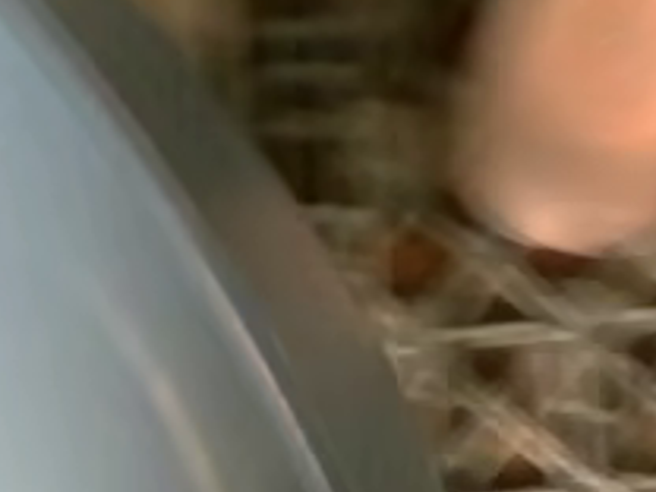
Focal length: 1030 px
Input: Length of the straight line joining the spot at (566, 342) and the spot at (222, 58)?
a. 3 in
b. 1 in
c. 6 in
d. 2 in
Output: c
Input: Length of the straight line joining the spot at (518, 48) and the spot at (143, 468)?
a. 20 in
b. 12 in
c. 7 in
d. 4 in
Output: c
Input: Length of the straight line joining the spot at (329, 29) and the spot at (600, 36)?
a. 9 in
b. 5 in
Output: b
